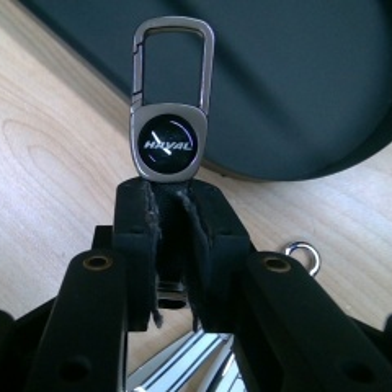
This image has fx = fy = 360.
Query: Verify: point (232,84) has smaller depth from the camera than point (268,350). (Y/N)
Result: N.
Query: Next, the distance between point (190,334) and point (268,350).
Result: About 144 millimeters.
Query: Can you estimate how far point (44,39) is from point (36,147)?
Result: I get 63 millimeters.
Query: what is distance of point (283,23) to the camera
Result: I'd estimate 207 millimeters.
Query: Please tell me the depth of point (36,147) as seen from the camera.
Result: It's roughly 194 millimeters from the lens.
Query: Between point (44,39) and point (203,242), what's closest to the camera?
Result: Should be point (203,242).
